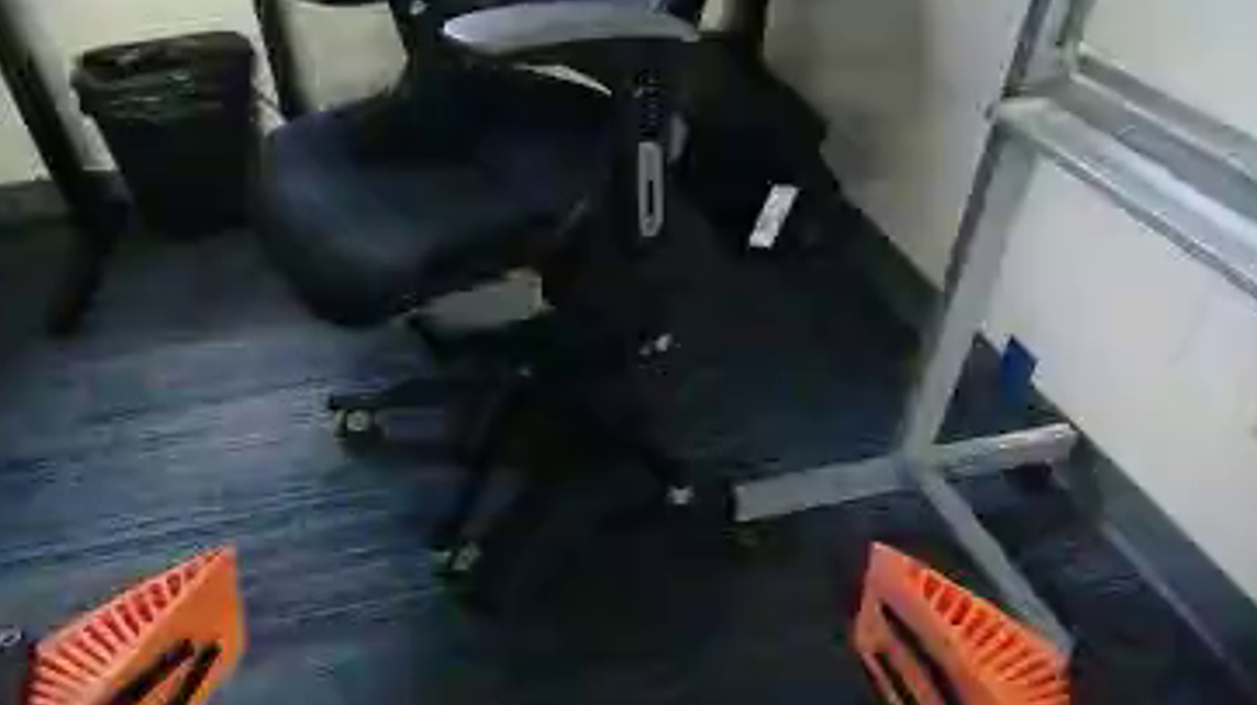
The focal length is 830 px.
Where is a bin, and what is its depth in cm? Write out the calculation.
Pixel: (171, 130)
Endpoints: (159, 41), (183, 237)
Apparent size = sqrt((183 - 159)^2 + (237 - 41)^2) = 197 px
Real size ≈ 43.9 cm
Depth = focal length * real size / apparent size = 830 * 43.9 / 197 = 185.0 cm
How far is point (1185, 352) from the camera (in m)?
1.050
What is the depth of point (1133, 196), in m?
0.695
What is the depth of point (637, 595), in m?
1.180
